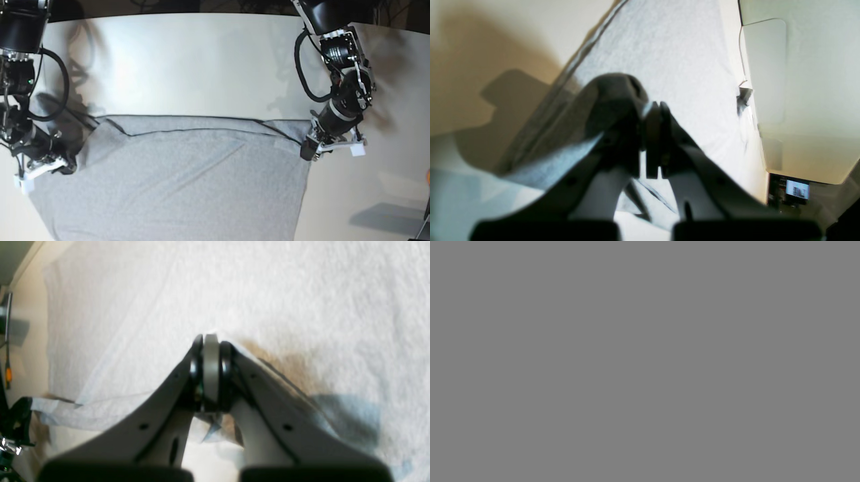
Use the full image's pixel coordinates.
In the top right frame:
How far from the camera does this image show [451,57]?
8.3 cm

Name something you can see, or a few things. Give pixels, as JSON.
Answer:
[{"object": "small lit screen", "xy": [798, 188]}]

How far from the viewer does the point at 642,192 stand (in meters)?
0.194

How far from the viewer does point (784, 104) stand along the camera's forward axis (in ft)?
1.943

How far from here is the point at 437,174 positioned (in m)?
0.079

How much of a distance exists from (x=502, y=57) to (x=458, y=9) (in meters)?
0.026

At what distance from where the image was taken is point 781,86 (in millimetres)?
540

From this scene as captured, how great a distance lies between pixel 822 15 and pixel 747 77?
20.5 cm

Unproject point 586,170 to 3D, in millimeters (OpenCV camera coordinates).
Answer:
(-23, 18, 68)

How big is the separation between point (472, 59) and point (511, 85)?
0.019 metres

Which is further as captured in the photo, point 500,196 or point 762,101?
point 762,101

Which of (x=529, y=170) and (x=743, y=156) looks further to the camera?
(x=743, y=156)

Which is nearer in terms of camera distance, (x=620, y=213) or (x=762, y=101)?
(x=620, y=213)

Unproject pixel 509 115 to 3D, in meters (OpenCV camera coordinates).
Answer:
(-0.077, -0.004, 0.101)

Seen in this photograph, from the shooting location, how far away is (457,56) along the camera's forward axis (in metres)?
0.084

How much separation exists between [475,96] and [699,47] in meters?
0.275

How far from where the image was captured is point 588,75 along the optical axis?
135 millimetres

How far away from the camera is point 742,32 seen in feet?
1.469
